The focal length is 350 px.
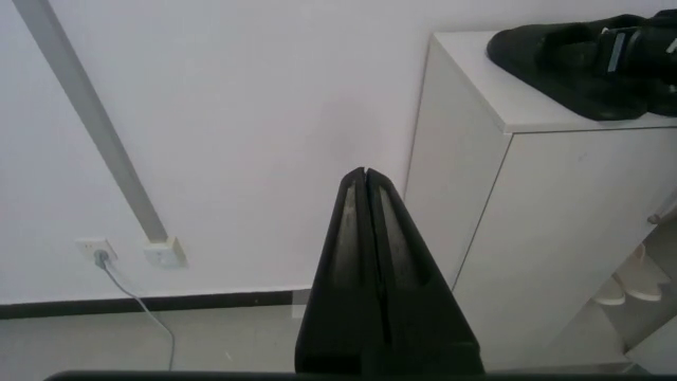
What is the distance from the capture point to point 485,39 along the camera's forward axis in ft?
1.414

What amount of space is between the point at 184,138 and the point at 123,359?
0.566m

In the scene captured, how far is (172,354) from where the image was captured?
783 mm

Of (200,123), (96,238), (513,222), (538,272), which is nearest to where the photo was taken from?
(513,222)

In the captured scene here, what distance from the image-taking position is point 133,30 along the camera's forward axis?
0.440 metres

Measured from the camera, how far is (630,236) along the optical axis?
0.392 m

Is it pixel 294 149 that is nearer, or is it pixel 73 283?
pixel 294 149

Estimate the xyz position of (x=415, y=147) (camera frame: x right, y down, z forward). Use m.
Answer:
(0.132, -0.077, 0.566)

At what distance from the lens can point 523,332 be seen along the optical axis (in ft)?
1.788

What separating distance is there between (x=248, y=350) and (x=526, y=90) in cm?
75.4

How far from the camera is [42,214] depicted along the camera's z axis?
632 mm

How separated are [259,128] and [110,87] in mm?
211

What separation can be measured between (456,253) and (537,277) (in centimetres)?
11.9

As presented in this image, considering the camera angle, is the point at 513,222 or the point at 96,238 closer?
the point at 513,222

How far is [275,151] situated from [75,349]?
0.686 metres

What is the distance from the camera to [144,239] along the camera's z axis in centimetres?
68.0

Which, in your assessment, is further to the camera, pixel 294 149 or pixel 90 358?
pixel 90 358

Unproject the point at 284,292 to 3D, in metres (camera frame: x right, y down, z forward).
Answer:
(-0.121, 0.234, 0.832)

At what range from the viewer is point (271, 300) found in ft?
2.776

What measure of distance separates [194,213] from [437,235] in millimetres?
440

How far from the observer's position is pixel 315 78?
0.498 metres

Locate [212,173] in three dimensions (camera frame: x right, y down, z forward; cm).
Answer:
(-20.9, -3.8, 59.3)

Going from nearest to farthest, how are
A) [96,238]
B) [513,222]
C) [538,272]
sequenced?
[513,222] < [538,272] < [96,238]
